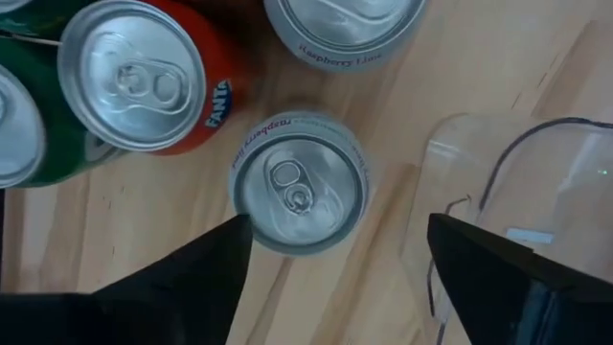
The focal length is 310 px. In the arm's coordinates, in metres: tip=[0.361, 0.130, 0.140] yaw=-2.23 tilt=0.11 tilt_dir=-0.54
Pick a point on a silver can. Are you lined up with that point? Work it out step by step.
Silver can: at (301, 182)
Going straight down, the gripper lands at: (333, 209)
Error right in the picture ≈ -0.013 m
Error up in the picture ≈ 0.012 m
Picture right, in the arm's axes = (cos(yaw), sin(yaw)) = (cos(-2.23), sin(-2.23)) = (-0.612, -0.790)
Picture up, in the arm's axes = (-sin(yaw), cos(yaw)) = (0.790, -0.612)
Move = error right × picture right + error up × picture up = -0.013 × (-0.612, -0.790) + 0.012 × (0.790, -0.612) = (0.017, 0.003) m
New position = tip + move = (0.361, 0.130) + (0.017, 0.003) = (0.378, 0.133) m
Distance to move = √(0.017² + 0.003²) = 0.017 m
Lined up (within 0.02 m)? 0.017 < 0.02, so yes
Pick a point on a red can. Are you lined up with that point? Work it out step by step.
Red can: at (144, 78)
Going straight down, the gripper lands at: (333, 209)
Error right in the picture ≈ -0.070 m
Error up in the picture ≈ 0.053 m
Picture right, in the arm's axes = (cos(yaw), sin(yaw)) = (cos(-2.23), sin(-2.23)) = (-0.612, -0.790)
Picture up, in the arm's axes = (-sin(yaw), cos(yaw)) = (0.790, -0.612)
Move = error right × picture right + error up × picture up = -0.070 × (-0.612, -0.790) + 0.053 × (0.790, -0.612) = (0.085, 0.023) m
New position = tip + move = (0.361, 0.130) + (0.085, 0.023) = (0.446, 0.153) m
Distance to move = √(0.085² + 0.023²) = 0.088 m
Lined up (within 0.02 m)? 0.088 ≥ 0.02, so no
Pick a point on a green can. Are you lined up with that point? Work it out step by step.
Green can: at (23, 125)
Going straight down, the gripper lands at: (333, 209)
Error right in the picture ≈ -0.122 m
Error up in the picture ≈ 0.036 m
Picture right, in the arm's axes = (cos(yaw), sin(yaw)) = (cos(-2.23), sin(-2.23)) = (-0.612, -0.790)
Picture up, in the arm's axes = (-sin(yaw), cos(yaw)) = (0.790, -0.612)
Move = error right × picture right + error up × picture up = -0.122 × (-0.612, -0.790) + 0.036 × (0.790, -0.612) = (0.103, 0.074) m
New position = tip + move = (0.361, 0.130) + (0.103, 0.074) = (0.464, 0.204) m
Distance to move = √(0.103² + 0.074²) = 0.127 m
Lined up (within 0.02 m)? 0.127 ≥ 0.02, so no
